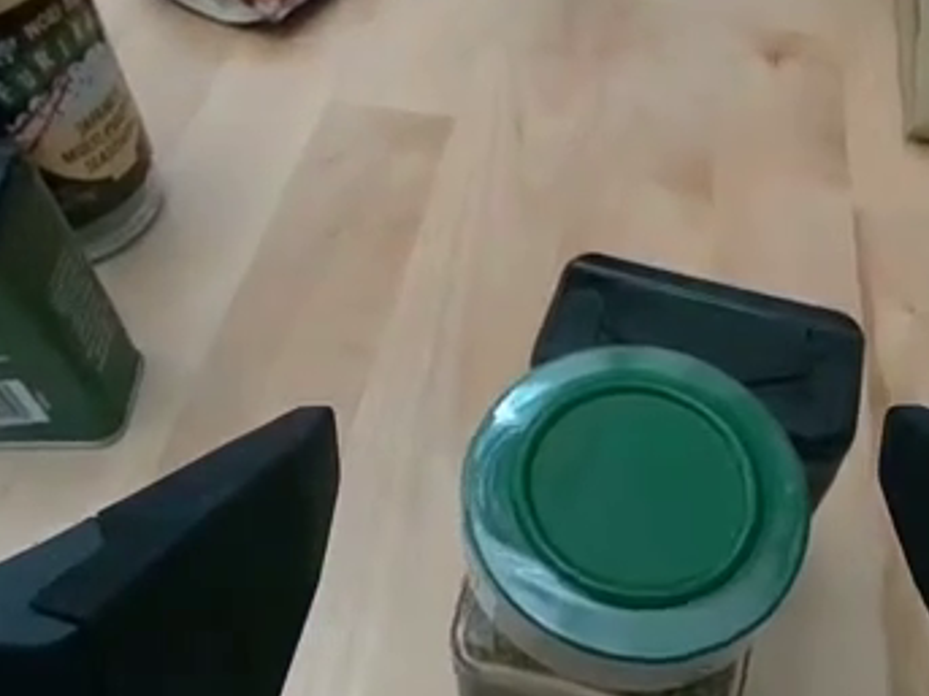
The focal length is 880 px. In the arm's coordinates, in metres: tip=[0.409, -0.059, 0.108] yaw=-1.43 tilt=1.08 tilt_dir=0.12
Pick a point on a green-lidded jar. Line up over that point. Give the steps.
Green-lidded jar: pixel (632, 480)
Spot straight below the gripper: (598, 477)
Gap right in the image ≈ 0.005 m
Gap up in the image ≈ 0.000 m
Image right, in the arm's axes = (cos(yaw), sin(yaw)) = (cos(-1.43), sin(-1.43)) = (0.140, -0.990)
Image up, in the arm's axes = (-sin(yaw), cos(yaw)) = (0.990, 0.140)
Move = gap right × image right + gap up × image up = 0.005 × (0.140, -0.990) + 0.000 × (0.990, 0.140) = (0.001, -0.005) m
New position = tip + move = (0.409, -0.059) + (0.001, -0.005) = (0.410, -0.064) m
Distance to move = √(0.001² + (-0.005)²) = 0.005 m
Already lined up (within 0.02 m)? 0.005 < 0.02, so yes
